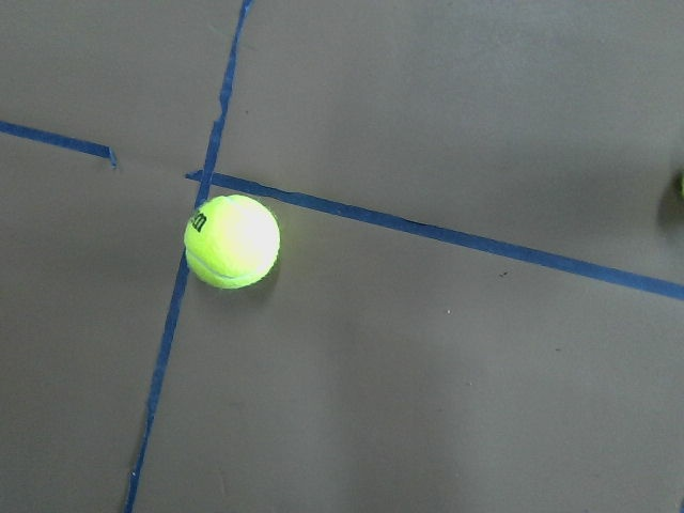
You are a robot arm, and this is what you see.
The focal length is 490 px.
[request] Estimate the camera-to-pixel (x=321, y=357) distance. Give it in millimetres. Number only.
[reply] 387
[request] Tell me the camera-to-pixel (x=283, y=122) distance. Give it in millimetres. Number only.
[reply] 390
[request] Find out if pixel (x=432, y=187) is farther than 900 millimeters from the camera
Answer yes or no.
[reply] no
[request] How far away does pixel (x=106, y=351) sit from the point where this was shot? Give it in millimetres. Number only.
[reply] 421
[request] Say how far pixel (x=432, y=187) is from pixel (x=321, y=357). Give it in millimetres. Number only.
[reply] 157
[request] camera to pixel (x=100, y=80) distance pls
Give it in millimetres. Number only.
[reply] 420
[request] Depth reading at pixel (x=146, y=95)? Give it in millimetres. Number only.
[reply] 412
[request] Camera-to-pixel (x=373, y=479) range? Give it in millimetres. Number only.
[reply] 381
